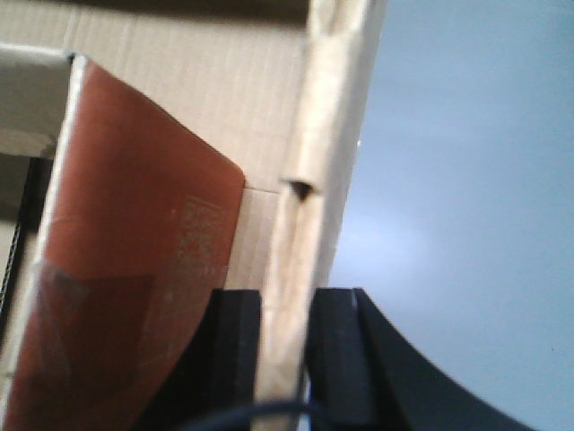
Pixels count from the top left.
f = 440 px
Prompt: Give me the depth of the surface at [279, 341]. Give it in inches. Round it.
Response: 4 in

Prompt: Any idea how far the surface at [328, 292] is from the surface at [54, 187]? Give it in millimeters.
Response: 74 mm

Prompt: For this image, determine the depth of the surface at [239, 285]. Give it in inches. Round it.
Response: 10 in

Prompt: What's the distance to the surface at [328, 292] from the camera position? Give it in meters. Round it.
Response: 0.10 m

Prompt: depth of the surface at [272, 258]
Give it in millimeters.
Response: 98 mm

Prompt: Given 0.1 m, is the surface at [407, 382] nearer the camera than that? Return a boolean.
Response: True

